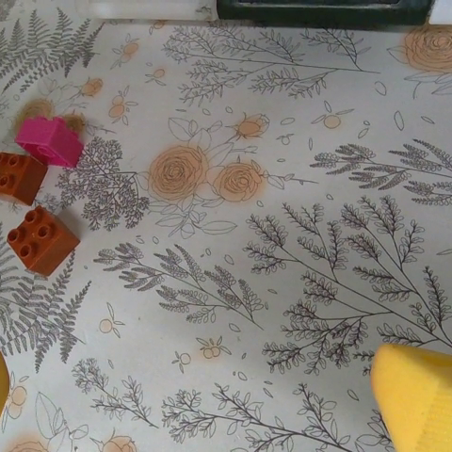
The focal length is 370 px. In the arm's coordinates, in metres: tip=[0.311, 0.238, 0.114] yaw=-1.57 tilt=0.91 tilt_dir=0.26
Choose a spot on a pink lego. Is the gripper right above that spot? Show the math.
Pink lego: pixel (47, 138)
Spot straight below the gripper: (253, 378)
Error right in the image ~ -0.117 m
Error up in the image ~ 0.148 m
Image right, in the arm's axes = (cos(yaw), sin(yaw)) = (cos(-1.57), sin(-1.57)) = (0.001, -1.000)
Image up, in the arm's axes = (-sin(yaw), cos(yaw)) = (1.000, 0.001)
Move = error right * image right + error up * image up = -0.117 * (0.001, -1.000) + 0.148 * (1.000, 0.001) = (0.148, 0.117) m
Goal = tip + move = (0.311, 0.238) + (0.148, 0.117) = (0.459, 0.355) m
Length of the move = sqrt(0.148**2 + 0.117**2) = 0.189 m
Lined up (within 0.02 m)? 0.189 >= 0.02, so no
